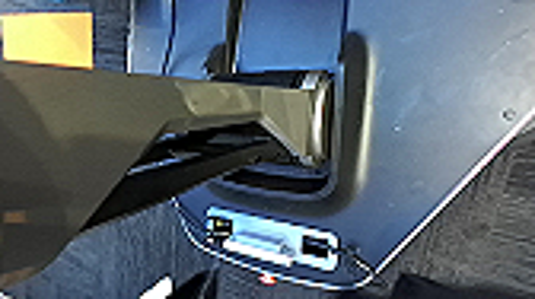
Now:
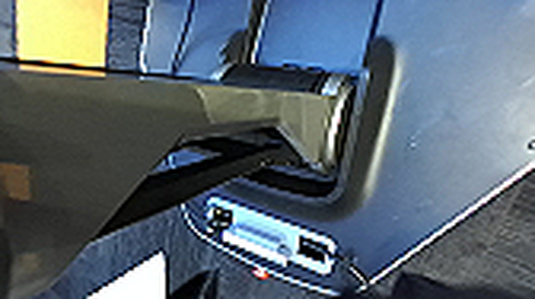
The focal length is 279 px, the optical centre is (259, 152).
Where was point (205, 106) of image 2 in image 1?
[185, 99]
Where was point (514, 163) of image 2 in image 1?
[494, 134]
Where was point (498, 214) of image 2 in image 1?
[494, 192]
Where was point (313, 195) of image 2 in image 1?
[308, 191]
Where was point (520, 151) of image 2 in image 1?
[498, 121]
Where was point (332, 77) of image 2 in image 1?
[310, 75]
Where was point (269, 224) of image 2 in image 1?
[269, 227]
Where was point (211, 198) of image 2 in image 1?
[210, 209]
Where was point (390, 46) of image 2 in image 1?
[361, 39]
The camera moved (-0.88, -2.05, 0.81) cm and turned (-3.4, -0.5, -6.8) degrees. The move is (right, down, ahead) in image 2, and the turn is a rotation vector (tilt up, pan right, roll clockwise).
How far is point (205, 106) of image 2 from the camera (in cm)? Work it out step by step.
Match in image 1: (185, 99)
Lens distortion: small
Without the rotation = (185, 99) rotated by (3.4, 0.5, 6.8) degrees = (194, 73)
Shift in y = 73 - 106 = -33 px
Pixels from centre = 73 - 152 = -79 px
Depth = (focal length * move down - pixels from centre * move ahead) / shift = (279 * (-2.05) - (-79) * 0.81) / (-33) = (-571.95 - (-63.99)) / (-33) = -507.96 / (-33) = 15.4 cm
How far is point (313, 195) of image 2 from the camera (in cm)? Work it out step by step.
Match in image 1: (308, 191)
Lens distortion: small
Without the rotation = (308, 191) rotated by (3.4, 0.5, 6.8) degrees = (306, 180)
Shift in y = 180 - 195 = -15 px
Pixels from centre = 180 - 152 = 28 px
Depth = (focal length * move down - pixels from centre * move ahead) / shift = (279 * (-2.05) - 28 * 0.81) / (-15) = (-571.95 - 22.68) / (-15) = -594.63 / (-15) = 39.6 cm
